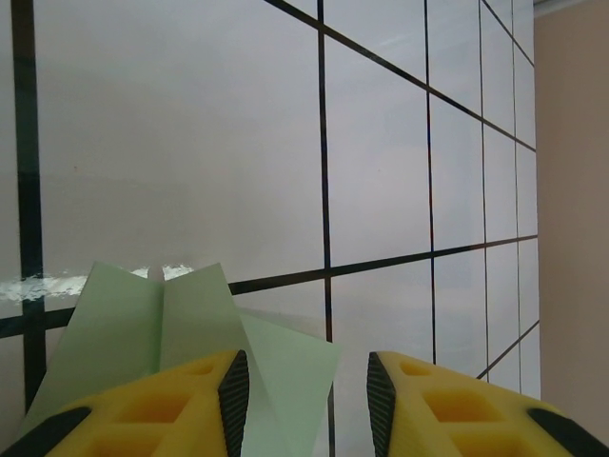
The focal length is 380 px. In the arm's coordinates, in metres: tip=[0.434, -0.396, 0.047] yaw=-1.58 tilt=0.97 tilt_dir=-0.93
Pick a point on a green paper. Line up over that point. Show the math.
Green paper: at (107, 349)
Going straight down, the gripper lands at: (228, 346)
Error right in the image ~ -0.035 m
Error up in the image ~ 0.005 m
Image right, in the arm's axes = (cos(yaw), sin(yaw)) = (cos(-1.58), sin(-1.58)) = (-0.009, -1.000)
Image up, in the arm's axes = (-sin(yaw), cos(yaw)) = (1.000, -0.009)
Move = error right * image right + error up * image up = -0.035 * (-0.009, -1.000) + 0.005 * (1.000, -0.009) = (0.005, 0.035) m
Target = tip + move = (0.434, -0.396) + (0.005, 0.035) = (0.439, -0.361) m
Length of the move = sqrt(0.005**2 + 0.035**2) = 0.035 m
Lined up to begin with (within 0.02 m)? 0.035 >= 0.02, so no
